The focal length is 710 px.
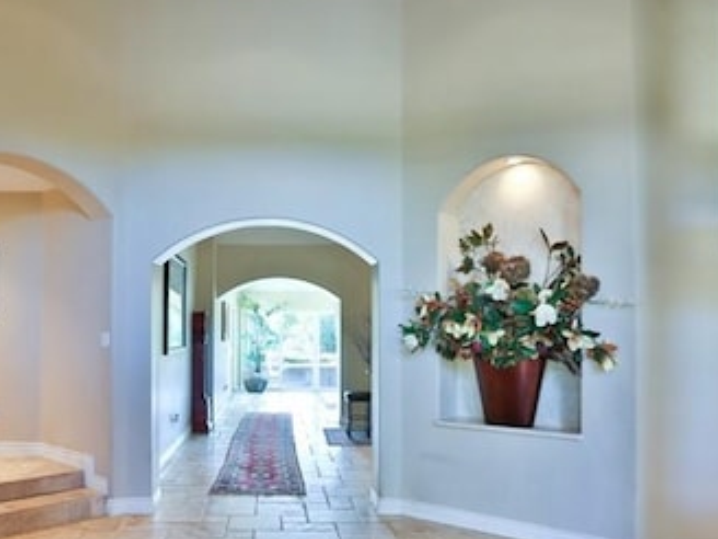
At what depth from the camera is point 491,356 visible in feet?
16.7

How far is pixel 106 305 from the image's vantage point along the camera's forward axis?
5.43 m

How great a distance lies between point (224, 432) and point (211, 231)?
528cm

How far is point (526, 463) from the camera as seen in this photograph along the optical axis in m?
5.01

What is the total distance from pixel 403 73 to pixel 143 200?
2.27m

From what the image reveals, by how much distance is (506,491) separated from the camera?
5065 millimetres

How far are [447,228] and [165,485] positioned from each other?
3.46 m

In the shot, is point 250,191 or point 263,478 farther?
point 263,478

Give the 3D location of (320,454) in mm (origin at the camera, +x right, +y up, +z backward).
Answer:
(-483, -2268, -8536)

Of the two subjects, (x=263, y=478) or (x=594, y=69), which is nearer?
(x=594, y=69)

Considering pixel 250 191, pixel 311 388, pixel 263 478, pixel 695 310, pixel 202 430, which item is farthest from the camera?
pixel 311 388

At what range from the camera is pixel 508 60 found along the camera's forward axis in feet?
17.6

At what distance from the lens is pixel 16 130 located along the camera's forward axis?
4.77 meters

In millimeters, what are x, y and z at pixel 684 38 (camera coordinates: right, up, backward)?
(2017, 1431, -4975)

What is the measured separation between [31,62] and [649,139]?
416cm

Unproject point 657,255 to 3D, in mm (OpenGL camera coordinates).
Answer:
(1851, 66, -4795)

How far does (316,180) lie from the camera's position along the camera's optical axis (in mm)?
5708

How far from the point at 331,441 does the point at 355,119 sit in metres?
5.27

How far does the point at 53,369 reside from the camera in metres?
6.12

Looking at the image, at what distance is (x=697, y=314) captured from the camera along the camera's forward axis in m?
4.79

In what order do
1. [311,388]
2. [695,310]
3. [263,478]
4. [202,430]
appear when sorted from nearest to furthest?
[695,310] → [263,478] → [202,430] → [311,388]

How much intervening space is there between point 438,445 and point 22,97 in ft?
12.9
